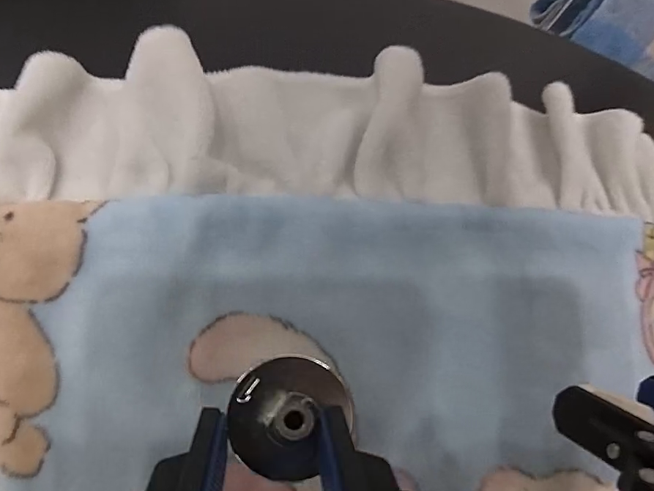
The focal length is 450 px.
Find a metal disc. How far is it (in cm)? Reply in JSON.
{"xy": [280, 399], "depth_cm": 12.8}
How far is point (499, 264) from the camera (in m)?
0.202
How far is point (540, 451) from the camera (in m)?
0.183
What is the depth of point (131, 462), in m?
0.160
